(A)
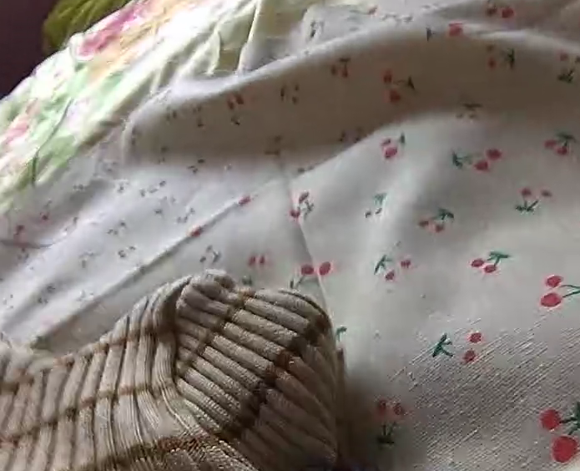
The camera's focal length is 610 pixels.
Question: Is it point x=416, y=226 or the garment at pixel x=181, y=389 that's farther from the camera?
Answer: point x=416, y=226

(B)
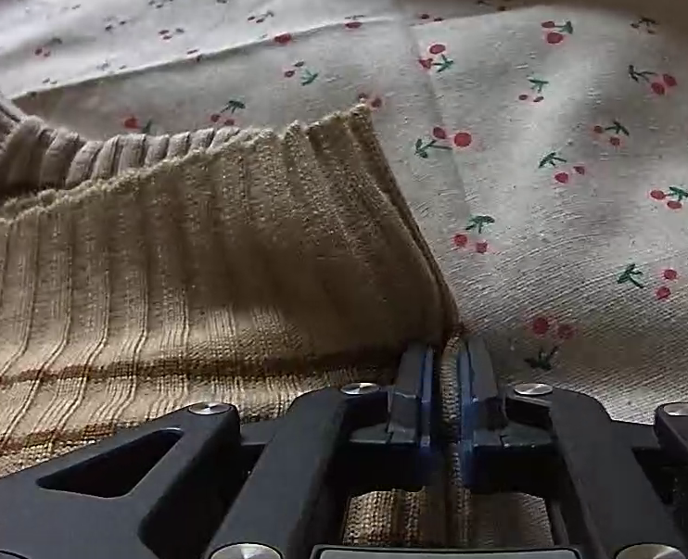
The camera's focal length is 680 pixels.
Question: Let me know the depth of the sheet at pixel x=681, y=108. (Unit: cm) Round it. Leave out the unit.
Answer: 20

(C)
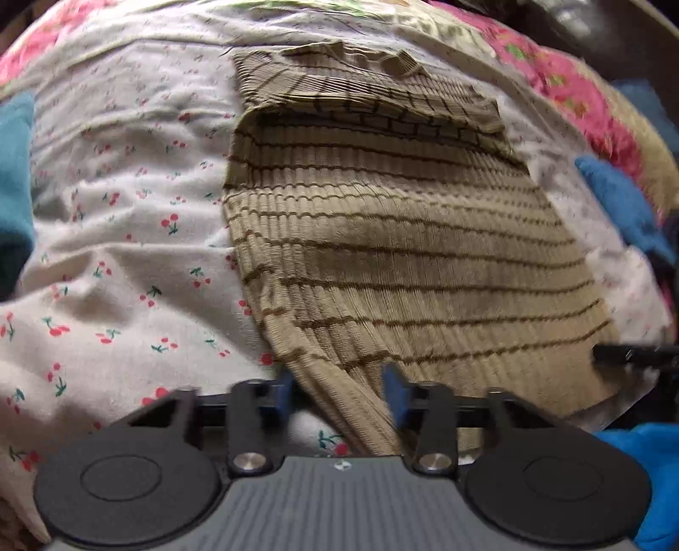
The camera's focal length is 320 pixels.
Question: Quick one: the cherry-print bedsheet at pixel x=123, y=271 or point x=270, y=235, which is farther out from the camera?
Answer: point x=270, y=235

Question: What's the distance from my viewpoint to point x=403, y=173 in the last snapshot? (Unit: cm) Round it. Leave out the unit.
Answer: 28

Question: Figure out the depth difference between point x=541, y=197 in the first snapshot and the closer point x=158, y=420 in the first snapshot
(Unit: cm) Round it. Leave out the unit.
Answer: 6

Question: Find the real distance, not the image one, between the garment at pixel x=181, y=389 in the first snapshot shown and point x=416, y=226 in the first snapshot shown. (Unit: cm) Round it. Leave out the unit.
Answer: 10

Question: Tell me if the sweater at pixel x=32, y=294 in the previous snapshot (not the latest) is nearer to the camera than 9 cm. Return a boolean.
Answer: false

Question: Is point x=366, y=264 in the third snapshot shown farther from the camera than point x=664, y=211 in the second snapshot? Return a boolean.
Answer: true

